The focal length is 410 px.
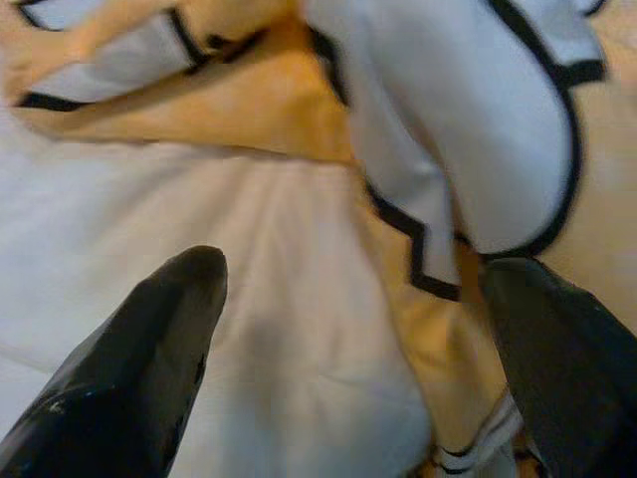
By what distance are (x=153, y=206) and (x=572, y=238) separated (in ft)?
0.452

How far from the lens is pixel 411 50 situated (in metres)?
0.088

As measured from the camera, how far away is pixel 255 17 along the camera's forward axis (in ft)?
0.418

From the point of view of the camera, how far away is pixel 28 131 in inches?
6.89

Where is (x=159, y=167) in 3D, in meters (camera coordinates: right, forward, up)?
(-0.065, 0.159, 0.029)

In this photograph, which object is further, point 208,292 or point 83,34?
point 83,34

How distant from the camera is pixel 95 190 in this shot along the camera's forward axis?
15.6 cm

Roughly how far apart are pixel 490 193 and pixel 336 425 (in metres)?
0.096

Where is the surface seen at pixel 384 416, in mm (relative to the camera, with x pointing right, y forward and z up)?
(22, 150, -65)

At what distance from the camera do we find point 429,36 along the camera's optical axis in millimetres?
86

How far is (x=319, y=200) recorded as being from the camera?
15.6 centimetres

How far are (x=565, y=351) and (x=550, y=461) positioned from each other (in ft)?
0.070

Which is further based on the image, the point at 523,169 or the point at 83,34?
the point at 83,34

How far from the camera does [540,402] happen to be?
2.98 inches

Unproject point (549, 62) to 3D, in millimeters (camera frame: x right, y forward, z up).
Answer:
(53, 96, 43)

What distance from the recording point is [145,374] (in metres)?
0.060

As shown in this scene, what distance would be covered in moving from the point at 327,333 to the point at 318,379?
0.055 ft

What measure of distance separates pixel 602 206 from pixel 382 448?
4.33 inches

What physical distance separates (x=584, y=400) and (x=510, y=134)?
5.9cm

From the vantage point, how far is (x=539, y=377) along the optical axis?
3.01 inches

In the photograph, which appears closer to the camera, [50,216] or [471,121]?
[471,121]
